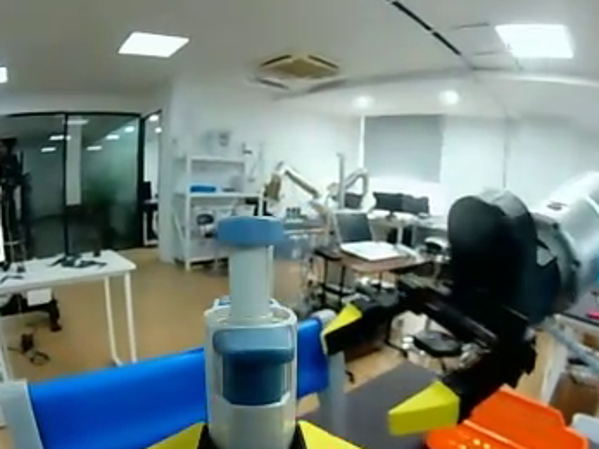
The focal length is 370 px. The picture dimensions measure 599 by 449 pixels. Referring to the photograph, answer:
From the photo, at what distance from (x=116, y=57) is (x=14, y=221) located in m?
2.274

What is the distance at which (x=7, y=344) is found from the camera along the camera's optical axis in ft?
6.413

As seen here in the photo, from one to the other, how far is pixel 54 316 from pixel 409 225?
476.4 centimetres

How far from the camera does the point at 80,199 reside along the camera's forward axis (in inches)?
192.90

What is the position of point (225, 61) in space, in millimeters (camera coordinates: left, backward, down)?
(797, -3960, -1952)

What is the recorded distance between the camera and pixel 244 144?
5.182 metres

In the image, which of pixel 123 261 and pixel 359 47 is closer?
pixel 123 261

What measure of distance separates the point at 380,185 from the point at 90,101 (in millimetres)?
5010

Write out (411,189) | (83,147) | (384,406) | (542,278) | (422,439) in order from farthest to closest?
(411,189) → (83,147) → (384,406) → (422,439) → (542,278)

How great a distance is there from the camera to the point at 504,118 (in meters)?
4.595

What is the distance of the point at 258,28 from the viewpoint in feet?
10.046

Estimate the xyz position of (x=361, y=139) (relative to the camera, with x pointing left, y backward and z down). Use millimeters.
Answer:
(-1160, -6598, -1591)

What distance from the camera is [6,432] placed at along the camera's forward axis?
1127 mm

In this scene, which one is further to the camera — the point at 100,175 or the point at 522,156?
the point at 100,175

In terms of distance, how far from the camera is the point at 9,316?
2424mm

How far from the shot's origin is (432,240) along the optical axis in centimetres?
257.8

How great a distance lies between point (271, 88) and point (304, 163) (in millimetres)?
1355

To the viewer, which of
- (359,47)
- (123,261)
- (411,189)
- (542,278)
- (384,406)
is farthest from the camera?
(411,189)

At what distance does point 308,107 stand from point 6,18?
4708mm

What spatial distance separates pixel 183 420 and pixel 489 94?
4.721m

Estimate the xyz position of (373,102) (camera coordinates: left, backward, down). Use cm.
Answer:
(-117.1, -539.5, -190.0)

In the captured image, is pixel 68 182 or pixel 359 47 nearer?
pixel 359 47

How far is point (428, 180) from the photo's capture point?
18.555ft
